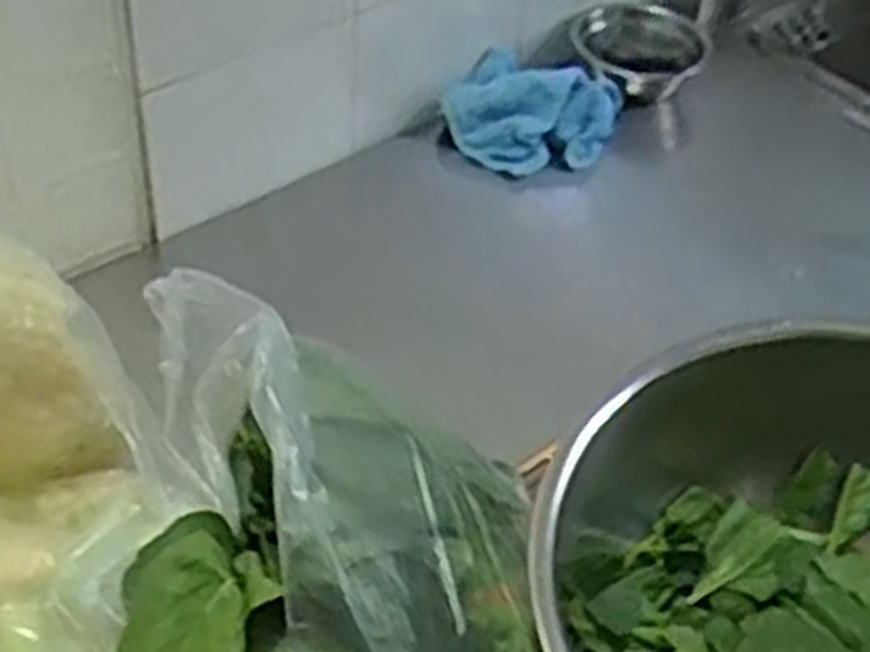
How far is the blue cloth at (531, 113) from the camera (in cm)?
110.5
